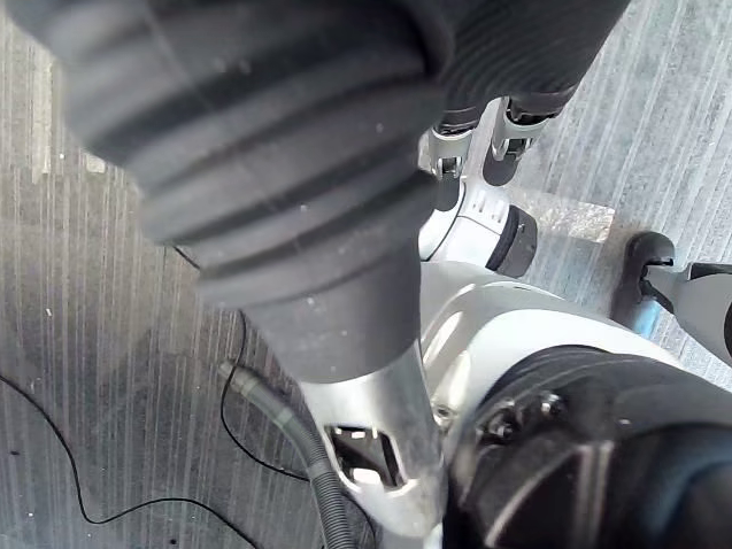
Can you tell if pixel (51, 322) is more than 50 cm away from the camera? yes
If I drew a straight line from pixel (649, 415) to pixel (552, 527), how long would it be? 3.4 cm
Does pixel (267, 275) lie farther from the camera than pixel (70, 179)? no
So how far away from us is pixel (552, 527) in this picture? 7.6 cm
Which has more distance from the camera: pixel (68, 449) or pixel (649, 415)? pixel (68, 449)
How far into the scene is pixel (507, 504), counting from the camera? 8.2 cm
